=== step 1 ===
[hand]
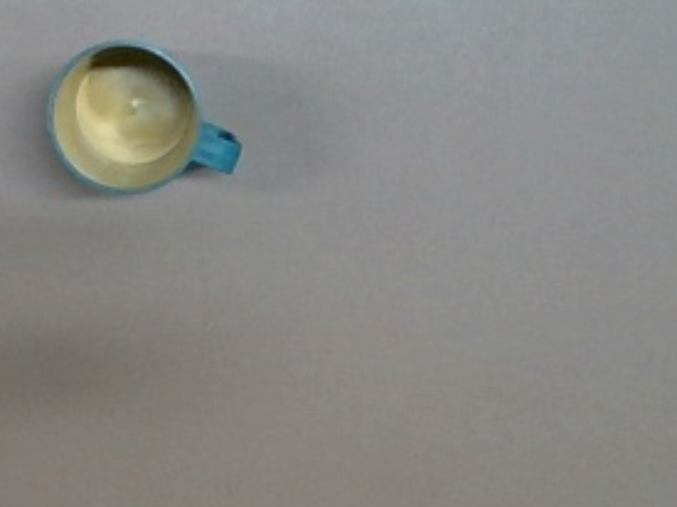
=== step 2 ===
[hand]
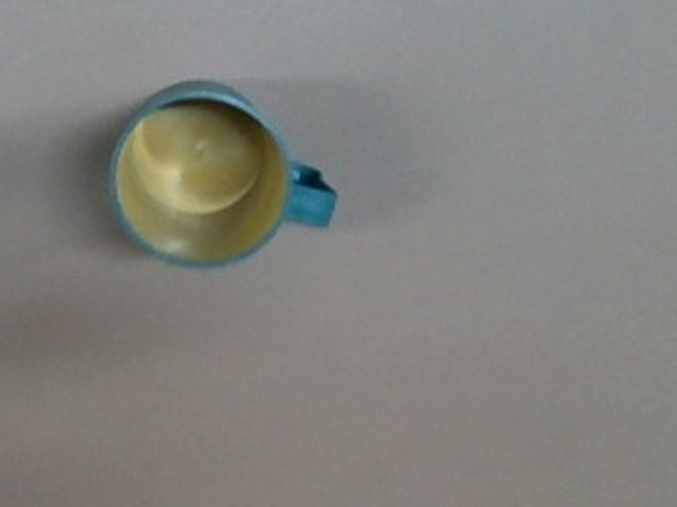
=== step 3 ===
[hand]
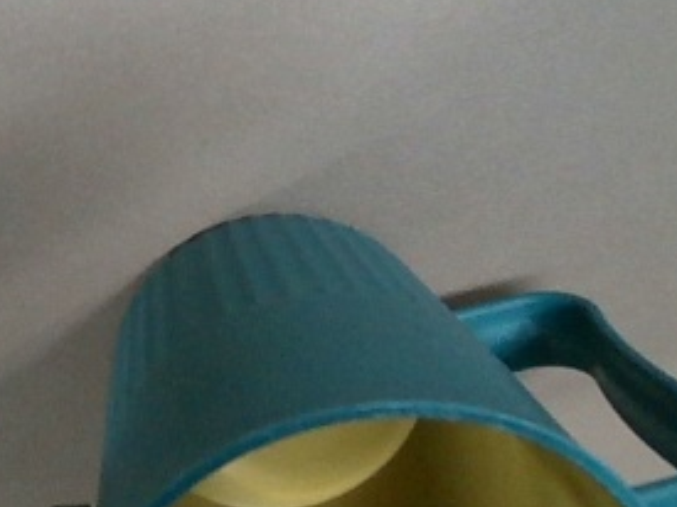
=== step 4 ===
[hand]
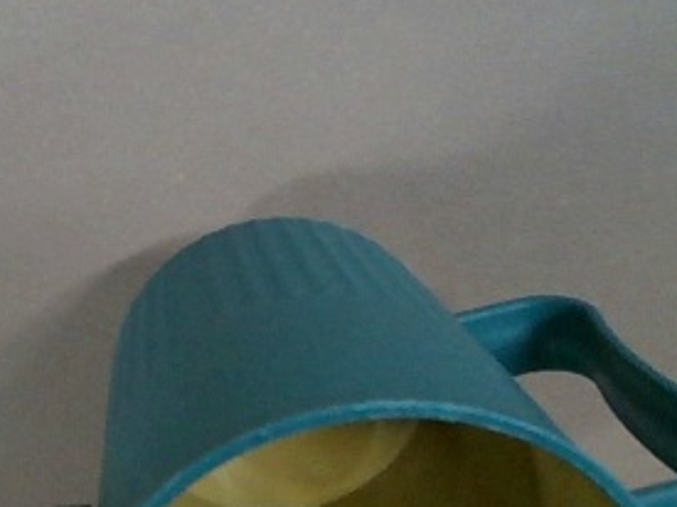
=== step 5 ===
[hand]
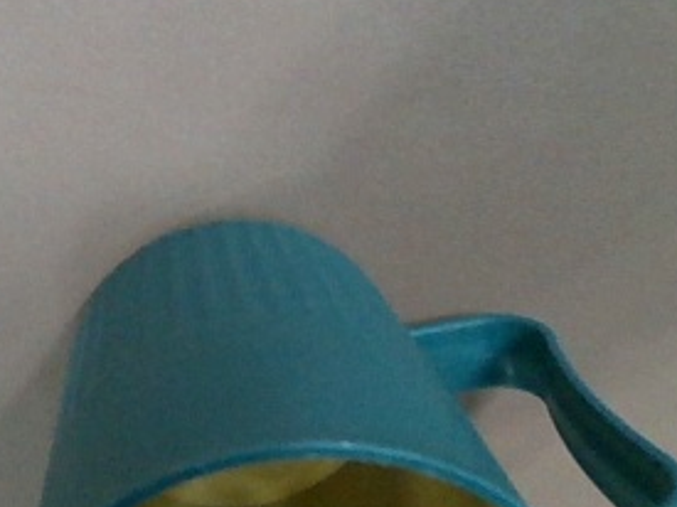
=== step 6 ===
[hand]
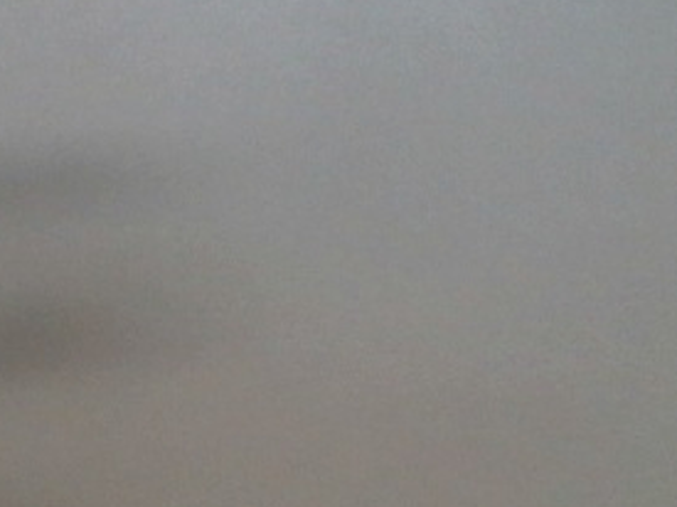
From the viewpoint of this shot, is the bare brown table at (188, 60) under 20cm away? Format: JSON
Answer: {"result": false}
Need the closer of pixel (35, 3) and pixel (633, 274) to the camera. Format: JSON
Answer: {"result": "pixel (35, 3)"}
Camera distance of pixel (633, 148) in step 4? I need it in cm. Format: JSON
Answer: {"result_cm": 27}
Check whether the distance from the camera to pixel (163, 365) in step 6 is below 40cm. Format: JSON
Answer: {"result": false}
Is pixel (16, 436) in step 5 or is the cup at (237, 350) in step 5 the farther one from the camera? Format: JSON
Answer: {"result": "pixel (16, 436) in step 5"}
